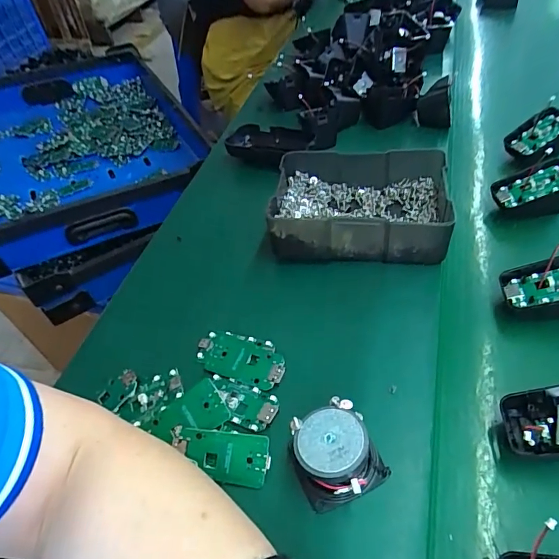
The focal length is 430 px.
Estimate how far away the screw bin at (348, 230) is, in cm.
41.8
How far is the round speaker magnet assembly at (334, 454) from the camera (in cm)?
26.5
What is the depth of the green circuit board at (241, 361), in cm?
33.5
